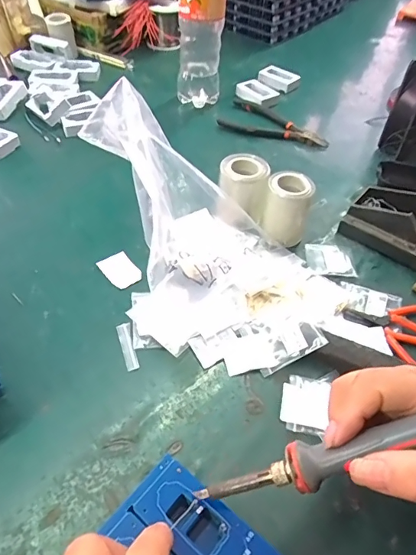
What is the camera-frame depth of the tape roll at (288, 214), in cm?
45.3
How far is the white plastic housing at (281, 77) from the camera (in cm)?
71.8
